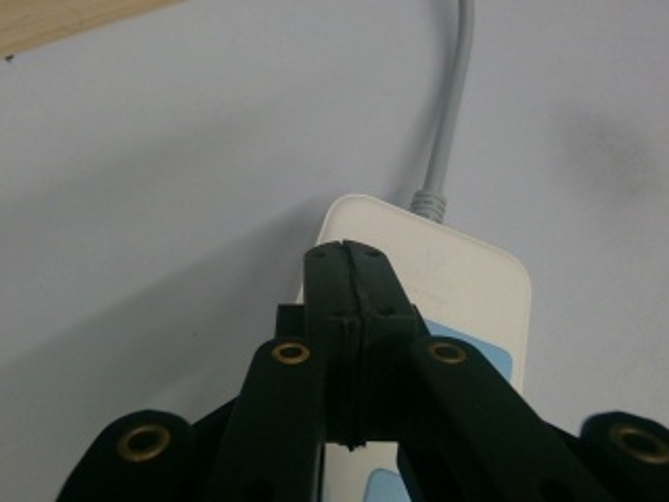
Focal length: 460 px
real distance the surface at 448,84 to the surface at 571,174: 6.9 centimetres
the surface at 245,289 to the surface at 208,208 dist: 3.3 centimetres
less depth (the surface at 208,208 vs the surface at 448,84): the surface at 208,208
